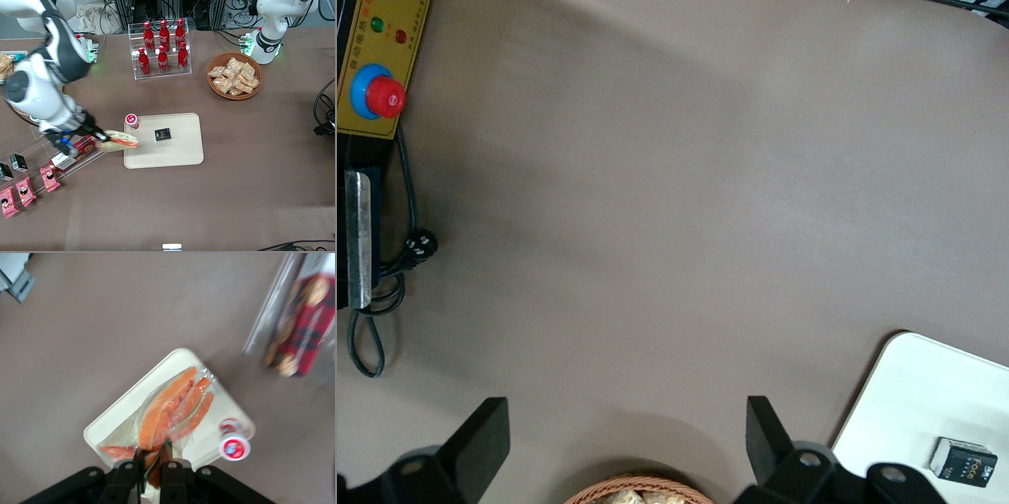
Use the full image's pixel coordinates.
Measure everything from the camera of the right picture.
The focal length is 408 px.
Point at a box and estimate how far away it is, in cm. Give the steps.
Position in the image: (963, 459)
Endpoints: (958, 482), (967, 442)
Apparent span = sqrt((967 - 958)**2 + (482 - 442)**2) = 41 px
Real span ~ 5.3 cm
Depth = focal length * real span / apparent span = 408 * 5.3 / 41 = 52.7 cm
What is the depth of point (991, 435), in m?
0.551
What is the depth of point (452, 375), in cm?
53.4
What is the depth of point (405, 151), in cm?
48.1
